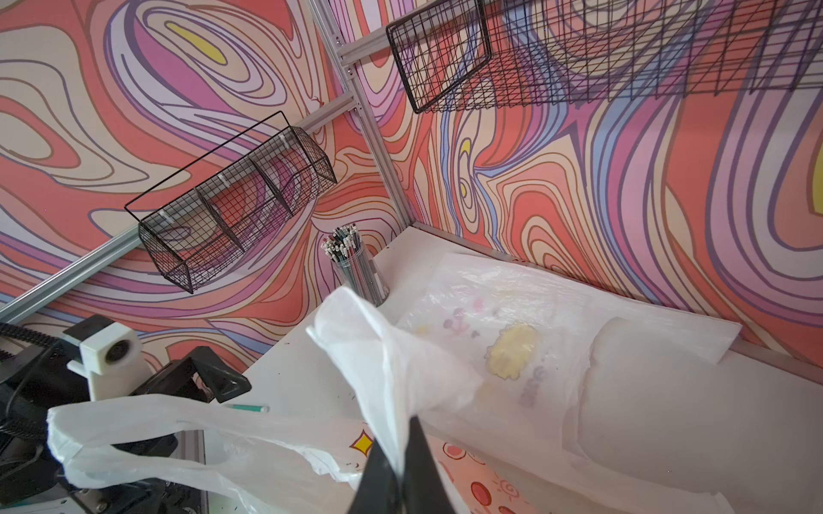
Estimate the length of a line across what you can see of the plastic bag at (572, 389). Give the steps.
True size: about 27.7 cm
Endpoints: (548, 481), (599, 290)
Size in the image = sqrt((599 - 548)^2 + (481 - 290)^2) = 198 px
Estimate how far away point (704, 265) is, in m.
0.39
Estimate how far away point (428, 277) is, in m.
0.71
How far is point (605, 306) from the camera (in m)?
0.46
